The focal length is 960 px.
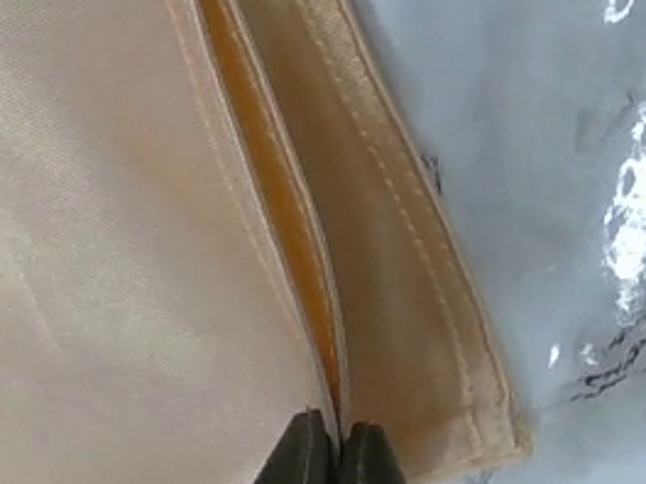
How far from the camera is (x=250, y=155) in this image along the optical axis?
157 millimetres

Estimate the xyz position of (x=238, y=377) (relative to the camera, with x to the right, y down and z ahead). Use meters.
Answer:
(-0.015, 0.025, 0.175)

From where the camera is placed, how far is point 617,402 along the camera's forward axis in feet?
0.551

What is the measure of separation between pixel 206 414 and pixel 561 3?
0.315 ft

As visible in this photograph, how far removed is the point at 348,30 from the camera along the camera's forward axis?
0.147m

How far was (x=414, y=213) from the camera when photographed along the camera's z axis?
6.22 inches

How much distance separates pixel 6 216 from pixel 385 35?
74 millimetres

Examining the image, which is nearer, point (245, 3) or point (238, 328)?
point (245, 3)

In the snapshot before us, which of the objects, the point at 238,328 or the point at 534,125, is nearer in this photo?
the point at 534,125

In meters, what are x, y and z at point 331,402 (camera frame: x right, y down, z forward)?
(0.002, 0.029, 0.172)

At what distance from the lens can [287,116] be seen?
0.154 meters

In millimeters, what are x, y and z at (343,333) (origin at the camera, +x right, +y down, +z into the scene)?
(4, 16, 164)

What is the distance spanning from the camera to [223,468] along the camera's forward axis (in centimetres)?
18.4

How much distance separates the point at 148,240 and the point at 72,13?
39 millimetres

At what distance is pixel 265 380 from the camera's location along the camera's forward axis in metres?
0.174

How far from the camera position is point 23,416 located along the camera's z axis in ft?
0.618

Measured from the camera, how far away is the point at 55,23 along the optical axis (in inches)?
6.08

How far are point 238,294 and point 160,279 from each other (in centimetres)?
1.4

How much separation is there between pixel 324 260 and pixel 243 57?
0.036 m

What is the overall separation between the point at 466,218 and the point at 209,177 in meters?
0.043

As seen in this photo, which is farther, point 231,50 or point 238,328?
point 238,328
